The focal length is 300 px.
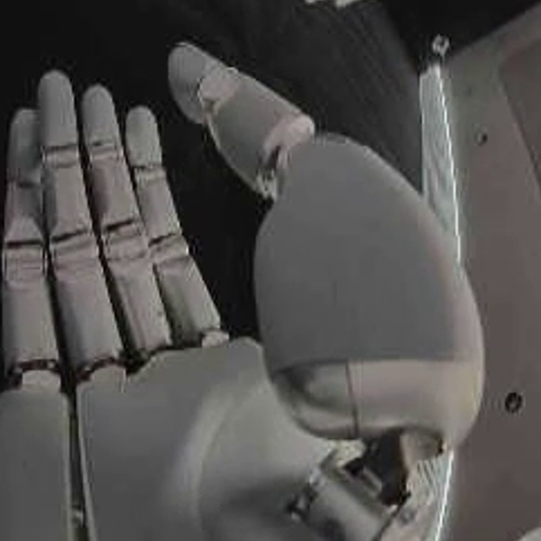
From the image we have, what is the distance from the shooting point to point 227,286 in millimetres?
724

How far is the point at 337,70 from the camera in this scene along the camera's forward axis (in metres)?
1.32

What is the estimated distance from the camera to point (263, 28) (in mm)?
959

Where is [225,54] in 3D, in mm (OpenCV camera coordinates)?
(-130, -521, 809)

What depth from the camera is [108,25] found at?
548mm

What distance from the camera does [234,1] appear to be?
86.1 centimetres

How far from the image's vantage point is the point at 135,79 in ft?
1.96

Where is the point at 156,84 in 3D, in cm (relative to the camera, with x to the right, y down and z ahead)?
(-27.9, -35.7, 63.8)

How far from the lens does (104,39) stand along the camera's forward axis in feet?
1.77

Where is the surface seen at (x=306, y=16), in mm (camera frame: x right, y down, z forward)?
(195, -926, 1189)

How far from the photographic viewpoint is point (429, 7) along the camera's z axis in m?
2.41

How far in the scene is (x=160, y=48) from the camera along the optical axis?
2.131ft
